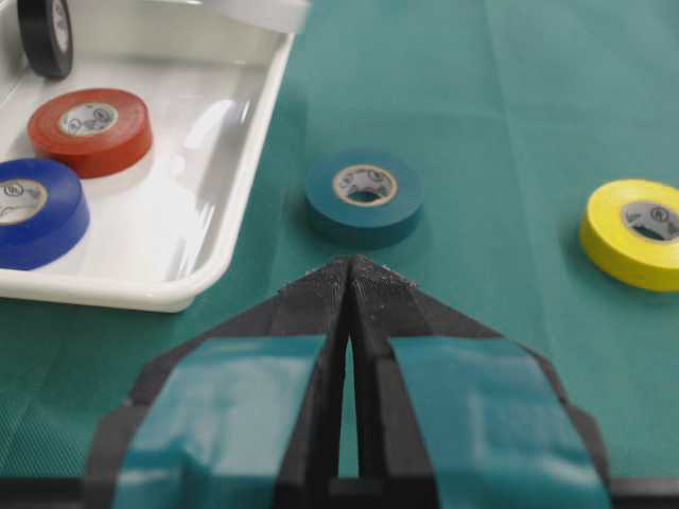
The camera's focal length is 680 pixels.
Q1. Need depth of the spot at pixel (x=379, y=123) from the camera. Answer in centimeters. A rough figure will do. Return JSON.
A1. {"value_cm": 42}

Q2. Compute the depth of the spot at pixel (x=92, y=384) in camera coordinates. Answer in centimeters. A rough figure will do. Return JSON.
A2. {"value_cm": 27}

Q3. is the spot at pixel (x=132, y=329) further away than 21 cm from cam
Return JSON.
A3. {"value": true}

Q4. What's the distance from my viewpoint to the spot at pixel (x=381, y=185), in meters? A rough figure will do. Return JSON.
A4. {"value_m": 0.35}

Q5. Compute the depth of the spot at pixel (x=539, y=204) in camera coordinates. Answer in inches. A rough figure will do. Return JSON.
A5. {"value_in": 14}

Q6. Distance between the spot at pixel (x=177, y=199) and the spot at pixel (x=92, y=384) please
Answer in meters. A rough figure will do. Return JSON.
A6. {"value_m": 0.12}

